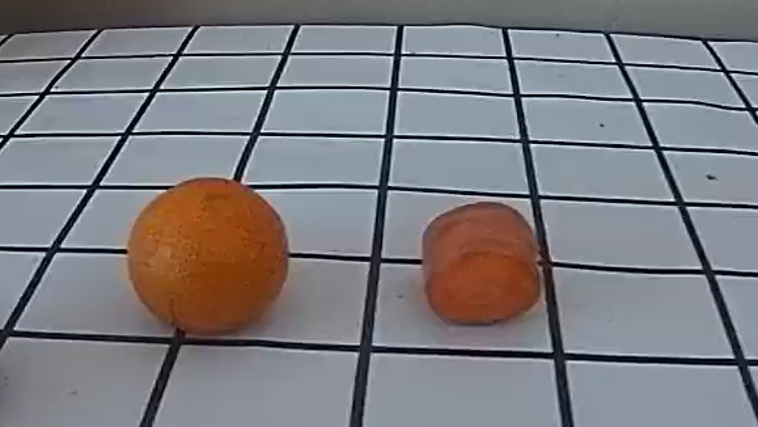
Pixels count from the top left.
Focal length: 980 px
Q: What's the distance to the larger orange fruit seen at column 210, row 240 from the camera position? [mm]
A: 231 mm
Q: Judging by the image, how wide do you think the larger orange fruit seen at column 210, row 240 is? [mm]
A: 39 mm
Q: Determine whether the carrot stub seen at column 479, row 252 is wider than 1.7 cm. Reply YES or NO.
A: YES
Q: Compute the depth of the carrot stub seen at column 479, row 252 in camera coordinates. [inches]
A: 9.1 in
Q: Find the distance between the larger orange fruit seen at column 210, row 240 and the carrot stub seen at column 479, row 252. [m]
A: 0.064 m
